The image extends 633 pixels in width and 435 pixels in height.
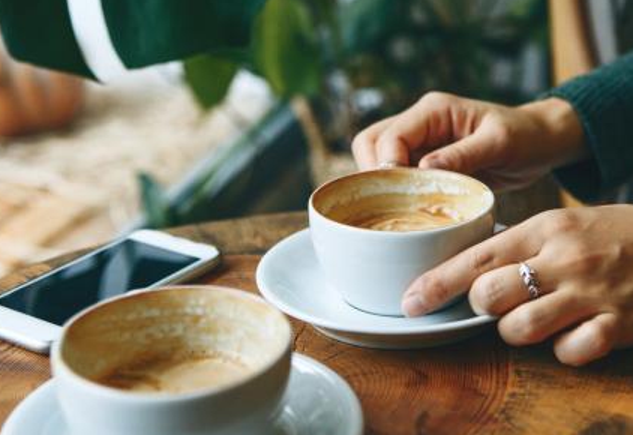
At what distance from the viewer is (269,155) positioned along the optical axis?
8.42 feet

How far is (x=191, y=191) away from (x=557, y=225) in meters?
1.53

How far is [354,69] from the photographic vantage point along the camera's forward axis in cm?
209

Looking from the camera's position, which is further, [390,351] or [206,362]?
[390,351]

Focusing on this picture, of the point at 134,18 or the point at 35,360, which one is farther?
the point at 134,18

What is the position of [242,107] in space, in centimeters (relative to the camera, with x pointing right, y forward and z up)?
(-22, 264, 33)

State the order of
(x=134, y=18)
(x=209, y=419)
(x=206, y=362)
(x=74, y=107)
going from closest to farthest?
1. (x=209, y=419)
2. (x=206, y=362)
3. (x=134, y=18)
4. (x=74, y=107)

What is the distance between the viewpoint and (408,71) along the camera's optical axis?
2248mm

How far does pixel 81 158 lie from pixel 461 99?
1.49 metres

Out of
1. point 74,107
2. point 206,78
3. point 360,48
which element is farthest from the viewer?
point 74,107

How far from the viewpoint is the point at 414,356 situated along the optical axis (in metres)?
0.68

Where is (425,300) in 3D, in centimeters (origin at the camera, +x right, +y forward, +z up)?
(8, 65, -6)

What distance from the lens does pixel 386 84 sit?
7.06 feet

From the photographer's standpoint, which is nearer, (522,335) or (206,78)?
(522,335)

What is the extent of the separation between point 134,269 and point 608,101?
56cm

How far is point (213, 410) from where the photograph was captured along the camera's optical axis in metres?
0.48

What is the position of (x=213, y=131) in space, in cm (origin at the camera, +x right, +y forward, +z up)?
(-28, 246, 24)

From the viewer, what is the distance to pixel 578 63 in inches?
55.7

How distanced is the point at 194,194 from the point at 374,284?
1351mm

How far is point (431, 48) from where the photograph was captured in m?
2.27

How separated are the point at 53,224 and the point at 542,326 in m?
1.48

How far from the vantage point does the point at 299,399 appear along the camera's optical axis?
23.2 inches

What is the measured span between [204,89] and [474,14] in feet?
4.87
